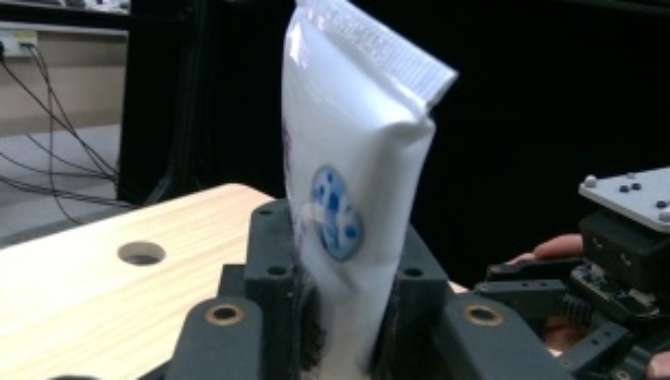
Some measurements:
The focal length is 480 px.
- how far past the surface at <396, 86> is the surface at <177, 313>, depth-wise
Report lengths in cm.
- 34.4 cm
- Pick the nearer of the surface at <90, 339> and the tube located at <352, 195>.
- the tube located at <352, 195>
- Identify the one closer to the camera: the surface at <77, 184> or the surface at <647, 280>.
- the surface at <647, 280>
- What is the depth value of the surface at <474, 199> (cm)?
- 122.9 cm
